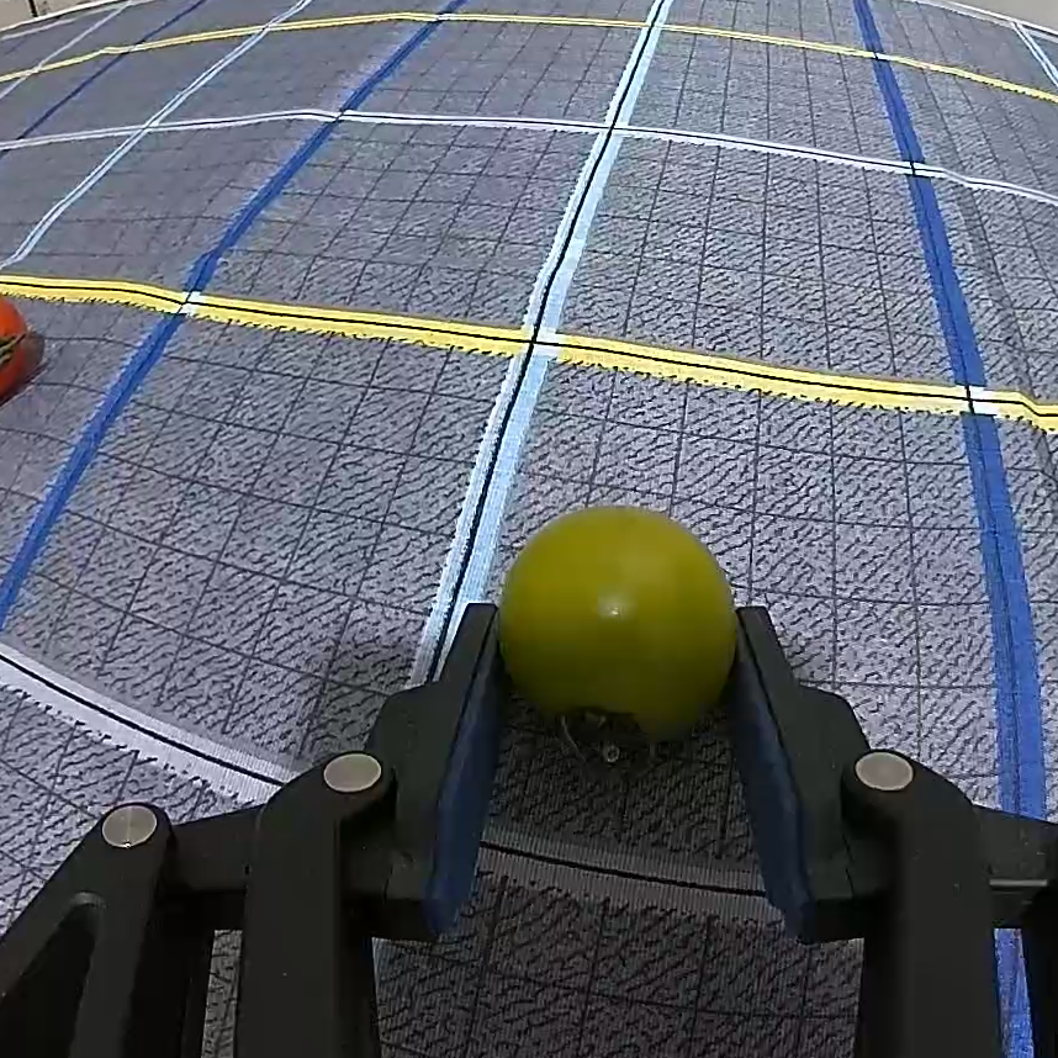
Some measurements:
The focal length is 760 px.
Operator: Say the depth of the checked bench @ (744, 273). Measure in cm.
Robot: 19.3
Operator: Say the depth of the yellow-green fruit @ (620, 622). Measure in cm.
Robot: 9.8
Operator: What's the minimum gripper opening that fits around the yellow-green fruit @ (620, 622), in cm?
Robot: 3.4
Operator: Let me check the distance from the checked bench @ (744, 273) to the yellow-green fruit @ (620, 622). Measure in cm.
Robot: 12.1
